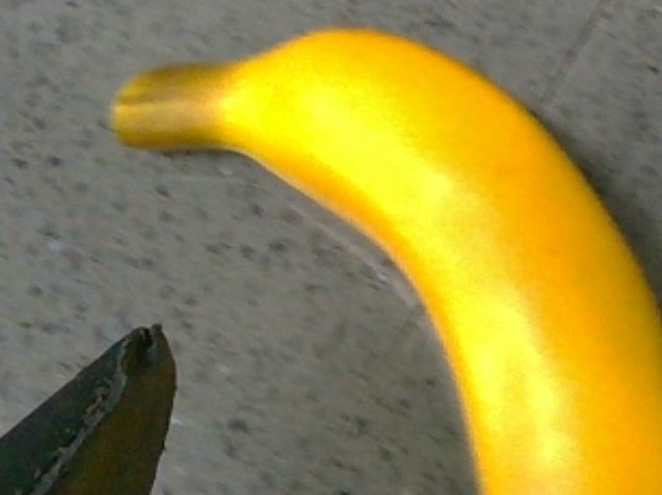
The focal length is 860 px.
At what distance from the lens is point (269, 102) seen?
0.518 ft

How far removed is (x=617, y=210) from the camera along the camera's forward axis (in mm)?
169

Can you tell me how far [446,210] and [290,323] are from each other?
0.047m

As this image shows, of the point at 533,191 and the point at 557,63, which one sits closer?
the point at 533,191

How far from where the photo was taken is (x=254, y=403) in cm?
16.9

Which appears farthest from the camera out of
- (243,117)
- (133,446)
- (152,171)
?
(152,171)

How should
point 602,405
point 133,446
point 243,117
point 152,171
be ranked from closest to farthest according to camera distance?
point 133,446 → point 602,405 → point 243,117 → point 152,171

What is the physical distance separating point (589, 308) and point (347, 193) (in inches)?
1.80

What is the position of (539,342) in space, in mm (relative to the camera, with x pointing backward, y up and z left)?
(-130, -14, -32)

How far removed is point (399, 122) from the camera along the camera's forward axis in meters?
0.145

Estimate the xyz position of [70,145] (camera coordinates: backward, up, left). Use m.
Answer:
(-0.187, 0.022, 0.055)

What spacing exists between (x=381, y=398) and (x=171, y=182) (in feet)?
0.203

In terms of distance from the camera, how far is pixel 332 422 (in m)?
0.166

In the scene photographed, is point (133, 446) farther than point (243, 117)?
No

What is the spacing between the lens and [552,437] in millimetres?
126

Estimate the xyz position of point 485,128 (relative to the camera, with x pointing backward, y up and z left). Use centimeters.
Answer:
(-14.1, 2.0, -2.6)

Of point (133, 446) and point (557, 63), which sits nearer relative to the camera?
point (133, 446)

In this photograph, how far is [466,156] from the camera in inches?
5.50

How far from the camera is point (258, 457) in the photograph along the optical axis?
0.167 metres

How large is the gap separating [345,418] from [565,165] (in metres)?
0.064

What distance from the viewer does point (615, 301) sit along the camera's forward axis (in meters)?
0.130

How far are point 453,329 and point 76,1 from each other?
119 millimetres

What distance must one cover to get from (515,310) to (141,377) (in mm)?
60
